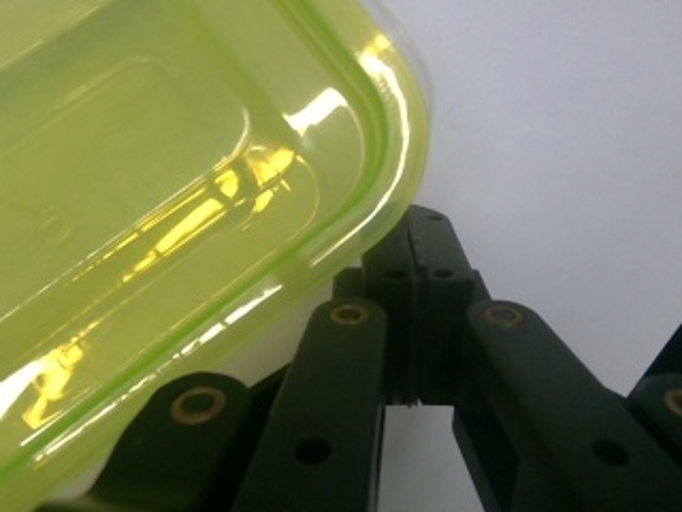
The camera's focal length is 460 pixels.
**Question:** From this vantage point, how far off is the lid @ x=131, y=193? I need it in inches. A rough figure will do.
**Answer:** 5 in

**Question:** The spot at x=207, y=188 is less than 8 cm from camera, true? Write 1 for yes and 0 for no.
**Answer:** 0

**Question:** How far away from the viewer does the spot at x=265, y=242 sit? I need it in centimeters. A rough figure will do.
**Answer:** 11 cm

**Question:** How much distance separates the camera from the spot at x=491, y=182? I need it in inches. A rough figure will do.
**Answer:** 5 in

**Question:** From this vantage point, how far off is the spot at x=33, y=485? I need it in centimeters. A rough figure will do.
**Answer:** 10 cm

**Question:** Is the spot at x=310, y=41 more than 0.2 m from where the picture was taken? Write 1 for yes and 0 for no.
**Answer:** 0

